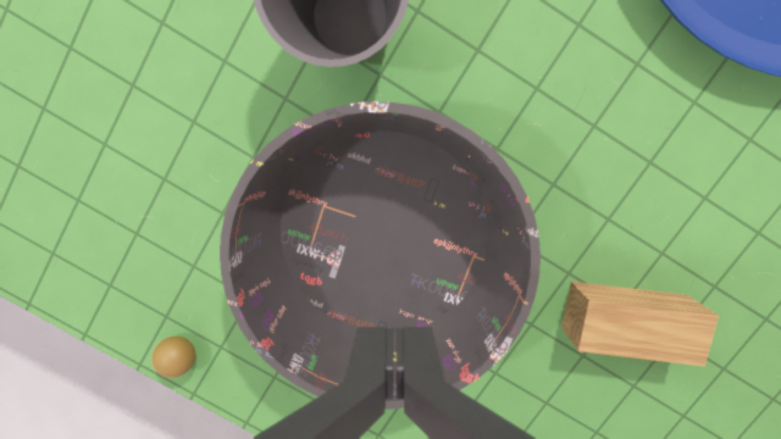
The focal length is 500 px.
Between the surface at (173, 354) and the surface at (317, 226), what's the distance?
12.0 centimeters
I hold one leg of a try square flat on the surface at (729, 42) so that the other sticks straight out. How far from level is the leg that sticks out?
66 deg
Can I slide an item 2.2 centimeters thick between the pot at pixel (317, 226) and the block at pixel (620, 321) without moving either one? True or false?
True
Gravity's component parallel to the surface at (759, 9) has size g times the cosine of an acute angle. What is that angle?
90 deg
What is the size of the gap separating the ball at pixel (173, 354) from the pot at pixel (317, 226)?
6.9 centimeters
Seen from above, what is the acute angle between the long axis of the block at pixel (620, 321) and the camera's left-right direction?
6 deg
